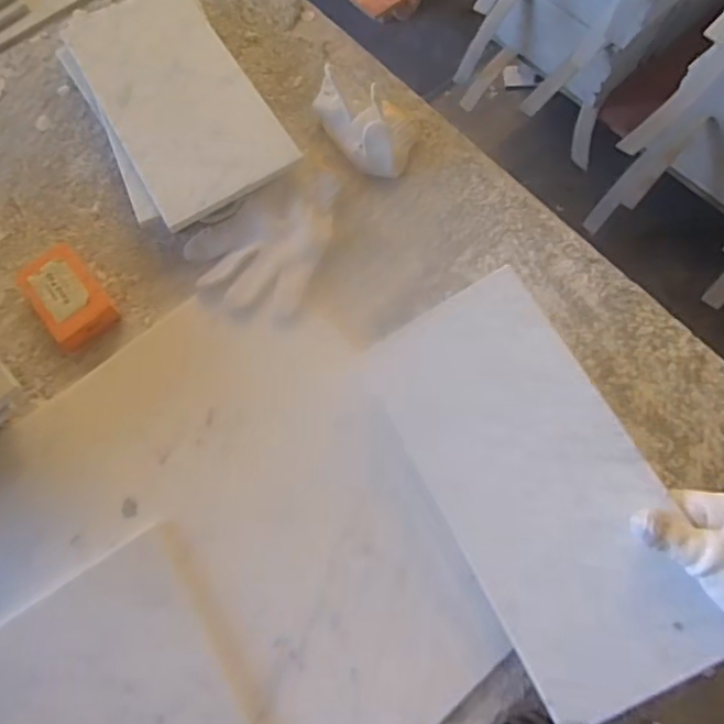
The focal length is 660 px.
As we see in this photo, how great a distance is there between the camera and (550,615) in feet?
1.741

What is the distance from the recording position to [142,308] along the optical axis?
638 millimetres

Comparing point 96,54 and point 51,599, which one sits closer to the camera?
point 51,599

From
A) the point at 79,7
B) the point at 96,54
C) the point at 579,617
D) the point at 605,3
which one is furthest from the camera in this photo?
the point at 605,3

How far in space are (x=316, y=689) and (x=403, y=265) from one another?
360mm

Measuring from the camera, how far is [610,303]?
0.643 meters

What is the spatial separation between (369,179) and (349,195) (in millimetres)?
30

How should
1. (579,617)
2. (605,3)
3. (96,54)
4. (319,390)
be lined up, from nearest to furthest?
(579,617) < (319,390) < (96,54) < (605,3)

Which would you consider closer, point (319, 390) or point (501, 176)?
point (319, 390)

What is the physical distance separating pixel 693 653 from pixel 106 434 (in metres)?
0.479

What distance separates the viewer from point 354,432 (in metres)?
0.583

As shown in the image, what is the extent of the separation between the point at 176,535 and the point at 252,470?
0.262 ft

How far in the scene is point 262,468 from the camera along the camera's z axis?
1.924ft

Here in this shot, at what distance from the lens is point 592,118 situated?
140.4cm

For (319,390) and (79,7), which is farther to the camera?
(79,7)

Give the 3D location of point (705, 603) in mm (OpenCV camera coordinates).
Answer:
(229, 155, 490)

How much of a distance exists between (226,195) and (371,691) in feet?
1.443

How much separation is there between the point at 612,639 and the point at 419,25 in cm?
148.1

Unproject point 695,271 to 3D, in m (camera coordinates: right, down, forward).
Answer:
(0.689, -0.200, 1.389)

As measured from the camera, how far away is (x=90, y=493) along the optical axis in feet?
1.908

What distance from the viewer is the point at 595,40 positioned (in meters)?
1.183

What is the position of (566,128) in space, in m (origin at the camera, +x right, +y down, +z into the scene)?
(0.454, -0.529, 1.426)

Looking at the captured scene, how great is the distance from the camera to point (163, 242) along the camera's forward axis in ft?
2.172
